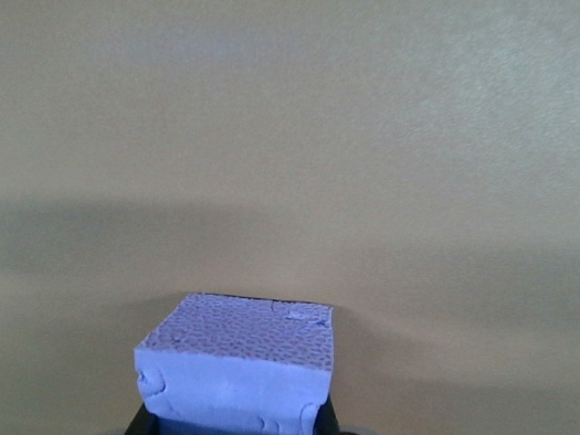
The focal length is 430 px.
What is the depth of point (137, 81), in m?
0.175
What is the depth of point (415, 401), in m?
0.189
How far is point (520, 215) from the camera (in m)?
0.168
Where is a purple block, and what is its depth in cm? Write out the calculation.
Position in the image: (234, 370)
Endpoints: (145, 402), (324, 402)
Apparent size = 324 - 145 = 179 px
Physical size ≈ 5.5 cm
Distance from the camera = focal length · physical size / apparent size = 430 · 5.5 / 179 = 13.2 cm
